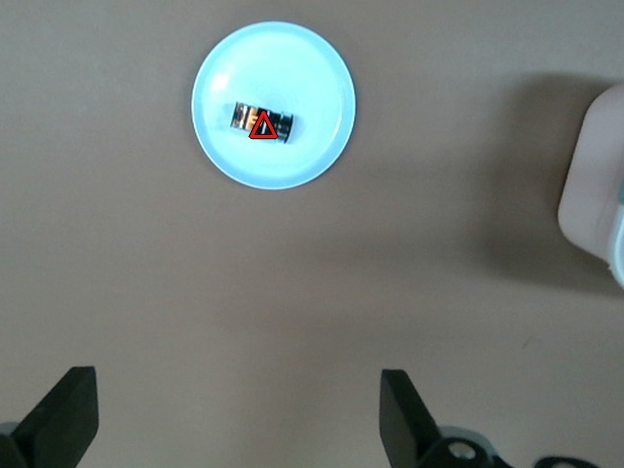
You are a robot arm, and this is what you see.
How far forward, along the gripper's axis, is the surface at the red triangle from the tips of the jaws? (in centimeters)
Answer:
37.7
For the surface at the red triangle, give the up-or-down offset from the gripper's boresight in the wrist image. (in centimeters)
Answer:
up 12.7
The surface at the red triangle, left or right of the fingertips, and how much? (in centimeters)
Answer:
right 0.5
